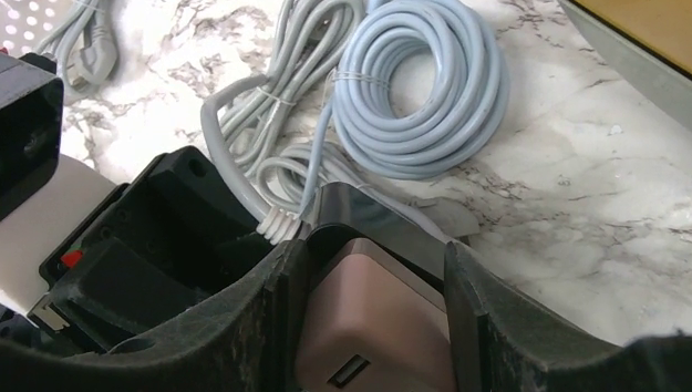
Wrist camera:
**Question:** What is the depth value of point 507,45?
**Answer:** around 0.295 metres

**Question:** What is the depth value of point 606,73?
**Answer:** around 0.264 metres

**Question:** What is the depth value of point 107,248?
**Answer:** around 0.147 metres

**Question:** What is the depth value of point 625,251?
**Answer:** around 0.257 metres

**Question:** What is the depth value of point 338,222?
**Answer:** around 0.156 metres

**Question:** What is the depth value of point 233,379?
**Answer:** around 0.080 metres

